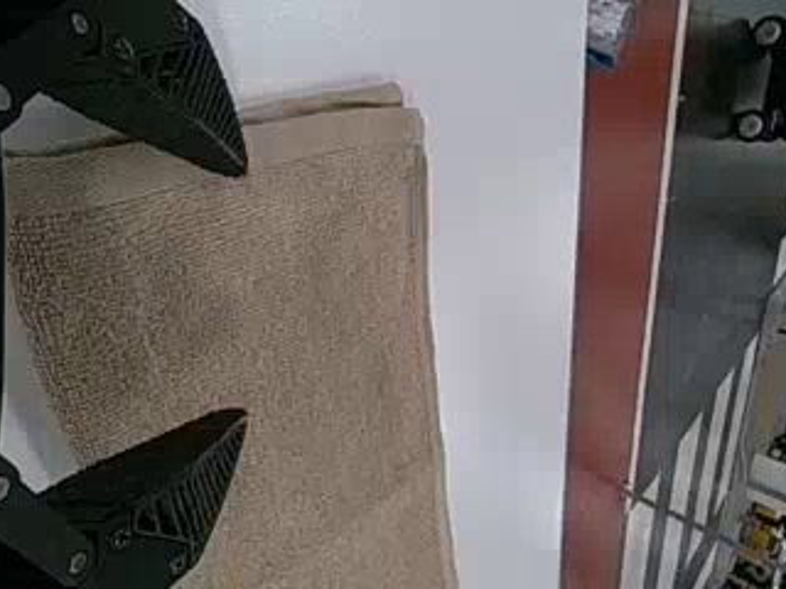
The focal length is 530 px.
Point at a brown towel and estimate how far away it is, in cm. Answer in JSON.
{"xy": [219, 293], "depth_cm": 20.0}
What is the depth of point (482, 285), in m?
0.334
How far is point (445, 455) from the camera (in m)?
0.342
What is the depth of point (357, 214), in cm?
24.2
